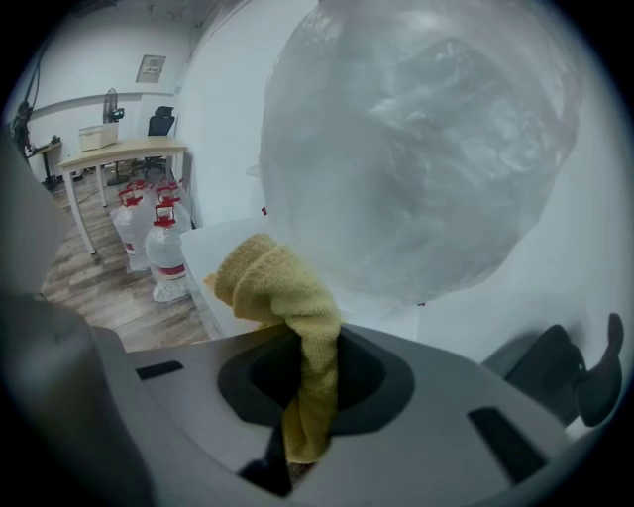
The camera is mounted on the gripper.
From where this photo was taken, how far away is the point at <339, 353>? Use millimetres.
87 millimetres
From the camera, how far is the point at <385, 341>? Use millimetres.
72 millimetres
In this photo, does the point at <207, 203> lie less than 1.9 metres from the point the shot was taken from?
yes
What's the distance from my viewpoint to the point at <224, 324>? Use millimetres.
89 millimetres
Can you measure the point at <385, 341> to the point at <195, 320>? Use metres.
1.019 metres
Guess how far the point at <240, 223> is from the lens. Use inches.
7.5 inches
